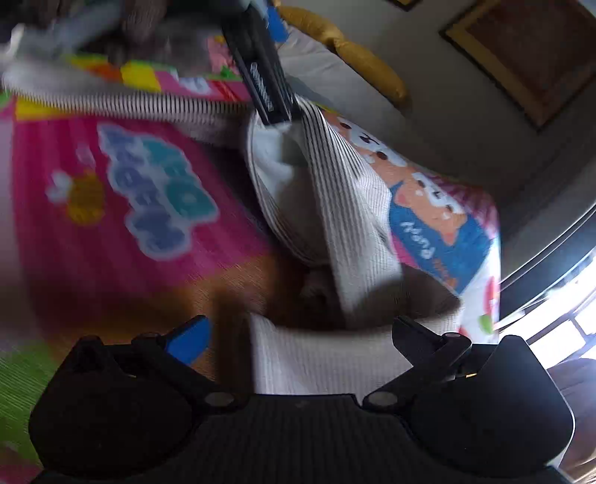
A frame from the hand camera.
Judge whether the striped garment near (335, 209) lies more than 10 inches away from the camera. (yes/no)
no
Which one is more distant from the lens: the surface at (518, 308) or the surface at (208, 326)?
surface at (518, 308)
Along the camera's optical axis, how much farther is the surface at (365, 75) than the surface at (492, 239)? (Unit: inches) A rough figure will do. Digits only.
21
